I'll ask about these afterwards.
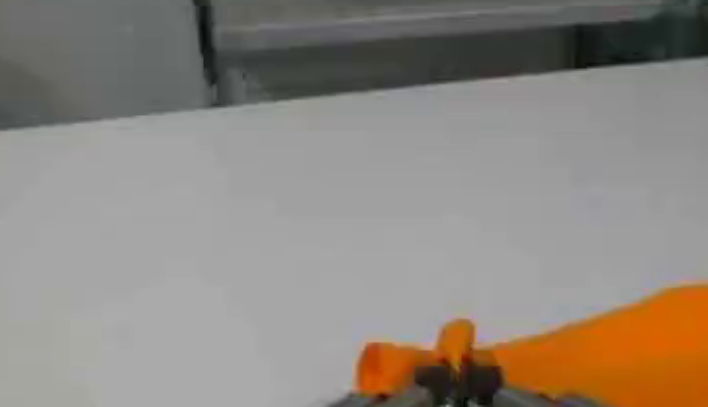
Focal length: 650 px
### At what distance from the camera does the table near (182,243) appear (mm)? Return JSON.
{"answer_mm": 358}

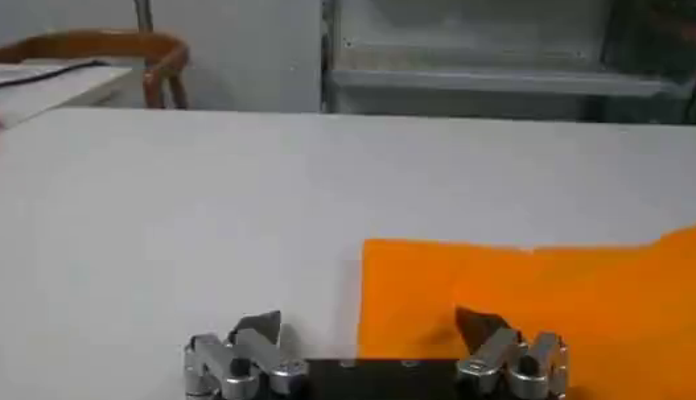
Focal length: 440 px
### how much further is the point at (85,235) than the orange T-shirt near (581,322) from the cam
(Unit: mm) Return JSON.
{"answer_mm": 65}

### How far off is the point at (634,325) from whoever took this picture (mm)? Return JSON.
{"answer_mm": 240}

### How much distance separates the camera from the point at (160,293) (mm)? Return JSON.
{"answer_mm": 253}

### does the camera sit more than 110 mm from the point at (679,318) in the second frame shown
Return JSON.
{"answer": true}

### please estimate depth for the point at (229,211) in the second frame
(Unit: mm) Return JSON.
{"answer_mm": 344}

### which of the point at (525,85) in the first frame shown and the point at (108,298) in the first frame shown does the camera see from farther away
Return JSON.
{"answer": "point at (525,85) in the first frame shown"}

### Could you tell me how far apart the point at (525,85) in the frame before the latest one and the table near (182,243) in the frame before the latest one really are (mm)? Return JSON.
{"answer_mm": 362}

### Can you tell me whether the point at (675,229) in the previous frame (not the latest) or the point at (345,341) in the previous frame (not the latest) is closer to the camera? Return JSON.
{"answer": "point at (345,341) in the previous frame (not the latest)"}

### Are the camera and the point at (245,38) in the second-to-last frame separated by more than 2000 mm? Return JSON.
{"answer": false}

